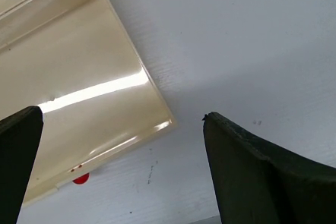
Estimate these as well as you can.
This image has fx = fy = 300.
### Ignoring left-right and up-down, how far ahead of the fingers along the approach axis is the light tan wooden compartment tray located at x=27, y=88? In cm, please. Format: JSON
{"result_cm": 12.9}

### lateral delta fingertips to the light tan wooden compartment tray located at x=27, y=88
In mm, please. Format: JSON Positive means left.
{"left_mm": 116}

